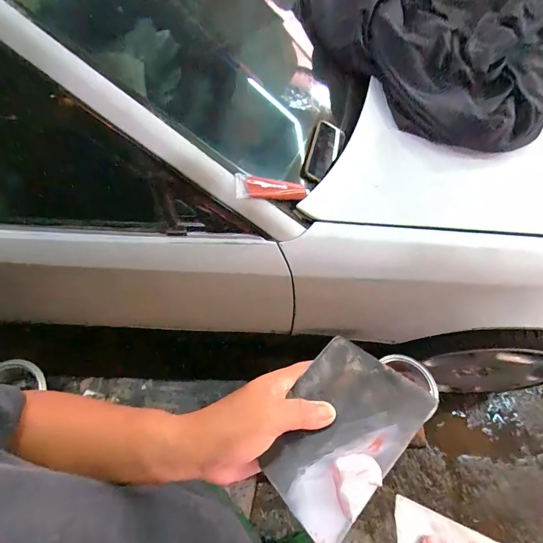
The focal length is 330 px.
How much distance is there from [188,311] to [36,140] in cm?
61.7

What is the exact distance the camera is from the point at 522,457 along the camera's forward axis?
4.113 feet

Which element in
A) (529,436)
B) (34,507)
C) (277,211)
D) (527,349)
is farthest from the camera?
(529,436)

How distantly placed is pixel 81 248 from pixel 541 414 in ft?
5.96

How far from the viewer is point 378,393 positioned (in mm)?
288

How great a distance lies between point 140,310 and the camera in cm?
106.3

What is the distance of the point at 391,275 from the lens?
79.7 cm

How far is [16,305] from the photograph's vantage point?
102.4cm

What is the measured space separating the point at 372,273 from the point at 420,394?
53.8 cm

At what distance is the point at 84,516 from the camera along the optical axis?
0.23m

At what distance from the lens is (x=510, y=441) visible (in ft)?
4.19

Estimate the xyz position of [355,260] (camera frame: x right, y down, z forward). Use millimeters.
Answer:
(197, -26, 779)

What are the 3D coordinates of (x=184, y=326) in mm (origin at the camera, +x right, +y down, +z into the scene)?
(-281, 177, 1075)

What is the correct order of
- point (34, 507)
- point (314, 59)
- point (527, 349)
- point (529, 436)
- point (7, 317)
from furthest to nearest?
point (529, 436), point (314, 59), point (7, 317), point (527, 349), point (34, 507)

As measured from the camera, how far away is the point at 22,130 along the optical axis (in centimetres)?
86.1

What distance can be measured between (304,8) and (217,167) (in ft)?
2.23

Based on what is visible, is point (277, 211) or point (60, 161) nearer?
point (277, 211)

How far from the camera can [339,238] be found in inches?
29.56

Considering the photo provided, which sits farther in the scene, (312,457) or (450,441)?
(450,441)

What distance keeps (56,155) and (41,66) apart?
344mm

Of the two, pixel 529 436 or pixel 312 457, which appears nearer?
pixel 312 457

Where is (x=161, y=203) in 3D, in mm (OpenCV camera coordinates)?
(-253, -157, 766)

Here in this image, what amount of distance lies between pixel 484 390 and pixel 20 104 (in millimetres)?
1725
